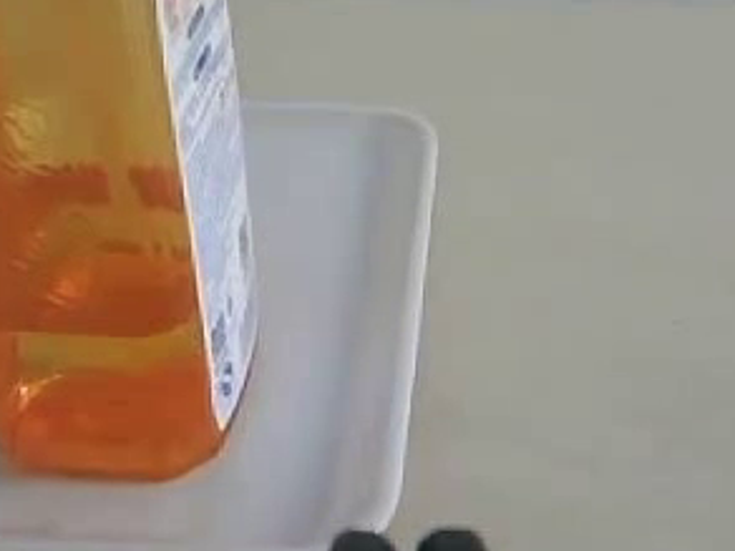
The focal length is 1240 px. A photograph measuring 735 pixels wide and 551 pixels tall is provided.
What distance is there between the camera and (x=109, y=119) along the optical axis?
0.301 m

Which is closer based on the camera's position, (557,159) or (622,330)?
(622,330)

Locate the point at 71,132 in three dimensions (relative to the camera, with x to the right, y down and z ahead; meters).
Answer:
(-0.071, -0.034, 0.303)

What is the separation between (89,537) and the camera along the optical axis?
36.3cm

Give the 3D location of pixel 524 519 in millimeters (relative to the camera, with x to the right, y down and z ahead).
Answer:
(46, 72, 362)

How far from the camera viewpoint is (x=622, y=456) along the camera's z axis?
0.382m

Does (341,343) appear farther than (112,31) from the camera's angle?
Yes

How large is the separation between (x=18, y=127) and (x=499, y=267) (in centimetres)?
21.5

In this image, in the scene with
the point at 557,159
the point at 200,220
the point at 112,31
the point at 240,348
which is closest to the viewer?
the point at 112,31

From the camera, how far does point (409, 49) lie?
631 mm

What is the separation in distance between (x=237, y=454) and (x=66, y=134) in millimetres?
128

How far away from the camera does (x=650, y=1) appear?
665 millimetres

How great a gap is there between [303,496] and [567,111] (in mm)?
268

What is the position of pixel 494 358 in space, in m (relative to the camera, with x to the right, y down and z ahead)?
(0.044, 0.029, 0.424)

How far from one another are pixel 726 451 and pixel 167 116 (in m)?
0.201

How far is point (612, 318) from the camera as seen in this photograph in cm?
43.9

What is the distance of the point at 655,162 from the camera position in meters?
0.529

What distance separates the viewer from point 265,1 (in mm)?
684

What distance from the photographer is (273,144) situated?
54.9 centimetres

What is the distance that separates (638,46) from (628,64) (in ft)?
0.070

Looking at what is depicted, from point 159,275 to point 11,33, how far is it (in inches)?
2.96

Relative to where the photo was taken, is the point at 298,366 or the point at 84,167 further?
the point at 298,366

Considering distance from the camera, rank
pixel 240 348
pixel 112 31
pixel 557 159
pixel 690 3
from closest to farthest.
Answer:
pixel 112 31 < pixel 240 348 < pixel 557 159 < pixel 690 3
